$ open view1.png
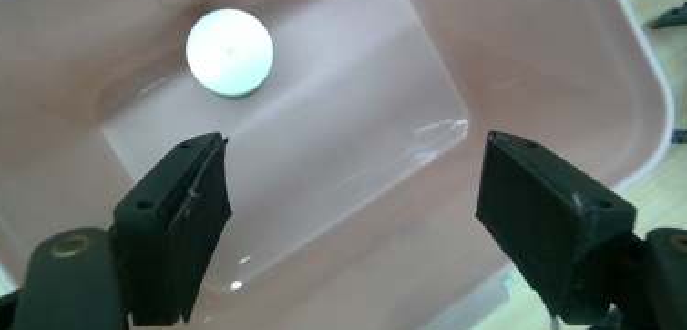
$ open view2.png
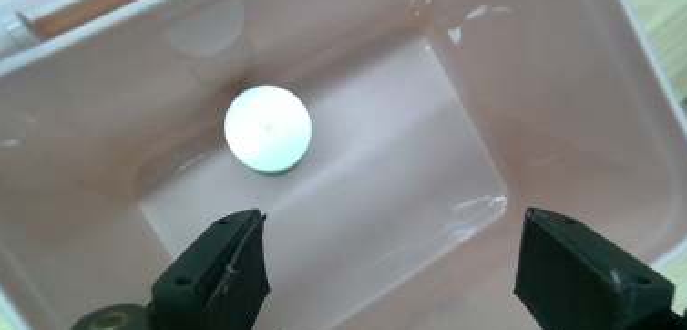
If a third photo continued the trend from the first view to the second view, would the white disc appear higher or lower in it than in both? Lower
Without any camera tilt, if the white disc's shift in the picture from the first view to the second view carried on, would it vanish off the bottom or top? Bottom
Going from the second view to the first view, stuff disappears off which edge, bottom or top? Top
